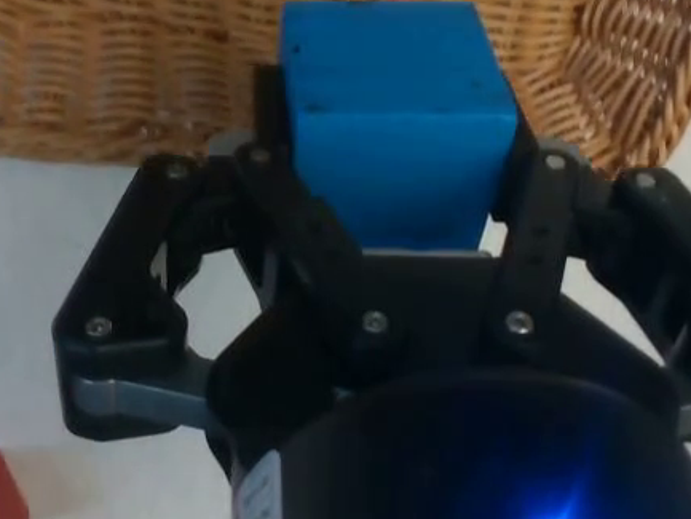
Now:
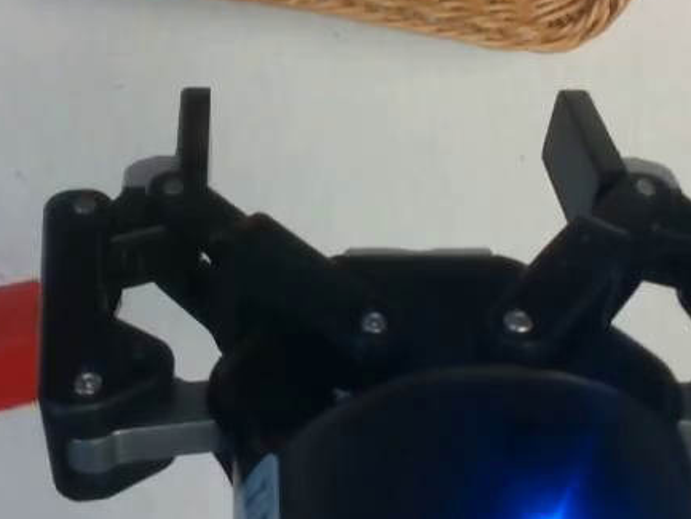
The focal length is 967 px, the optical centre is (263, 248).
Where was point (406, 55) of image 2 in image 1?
hidden
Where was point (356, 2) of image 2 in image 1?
hidden
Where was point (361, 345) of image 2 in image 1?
moved
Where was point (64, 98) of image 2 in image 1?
[15, 259]
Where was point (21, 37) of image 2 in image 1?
out of view
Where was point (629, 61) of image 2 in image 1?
hidden
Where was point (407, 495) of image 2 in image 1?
on the gripper
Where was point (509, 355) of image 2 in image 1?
on the gripper
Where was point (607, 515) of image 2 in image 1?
on the gripper
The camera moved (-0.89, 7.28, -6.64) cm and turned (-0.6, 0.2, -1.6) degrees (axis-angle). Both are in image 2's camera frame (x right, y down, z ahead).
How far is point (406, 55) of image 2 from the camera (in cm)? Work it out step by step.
Same point in image 1: hidden, so can't triangulate
Depth by eye ≈ 50.0 cm
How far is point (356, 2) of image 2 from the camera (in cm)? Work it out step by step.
Same point in image 1: hidden, so can't triangulate
Depth by eye ≈ 41.0 cm
